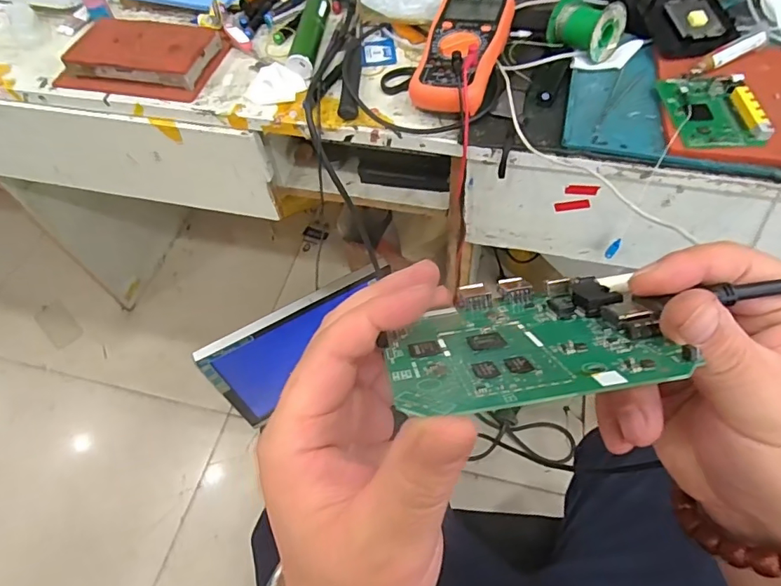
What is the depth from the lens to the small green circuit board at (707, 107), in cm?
52.6
